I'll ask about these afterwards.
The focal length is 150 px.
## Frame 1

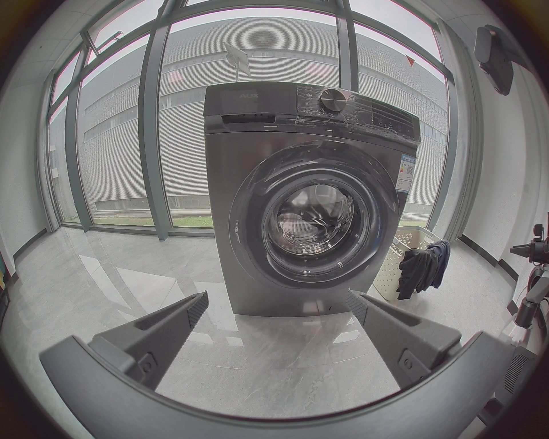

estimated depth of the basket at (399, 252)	563mm
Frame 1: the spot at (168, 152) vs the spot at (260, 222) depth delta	591mm
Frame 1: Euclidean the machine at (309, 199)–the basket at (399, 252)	566mm
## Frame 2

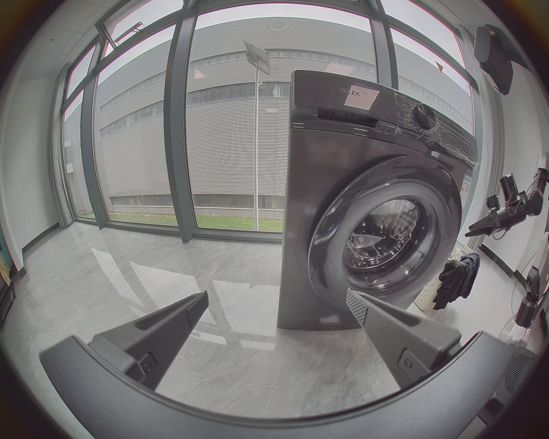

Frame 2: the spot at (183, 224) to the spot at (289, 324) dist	1027mm
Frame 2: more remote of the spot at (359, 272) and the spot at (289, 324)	The spot at (289, 324)
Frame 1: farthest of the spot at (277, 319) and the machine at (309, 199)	The spot at (277, 319)
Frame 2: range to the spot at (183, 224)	1071mm
